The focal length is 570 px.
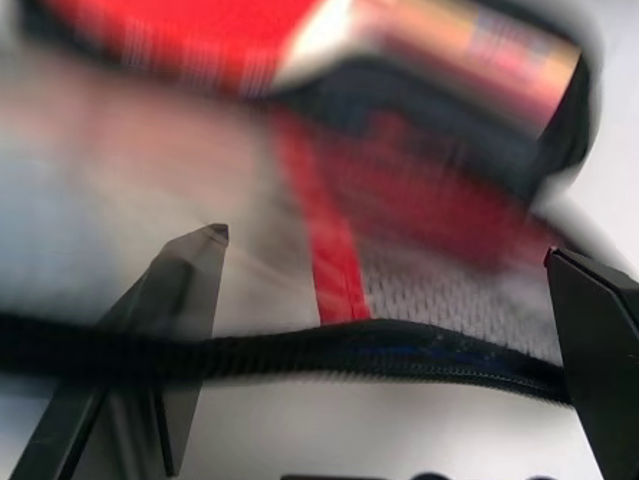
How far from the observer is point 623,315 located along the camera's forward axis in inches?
3.72

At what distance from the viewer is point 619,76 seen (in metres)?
0.26

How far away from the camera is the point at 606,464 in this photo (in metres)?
0.10

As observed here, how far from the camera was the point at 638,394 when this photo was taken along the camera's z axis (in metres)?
0.09

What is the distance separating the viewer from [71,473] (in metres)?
0.07

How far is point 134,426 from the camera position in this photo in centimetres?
8.3

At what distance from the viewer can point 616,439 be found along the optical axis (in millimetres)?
94

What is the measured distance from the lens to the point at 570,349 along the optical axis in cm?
11.5
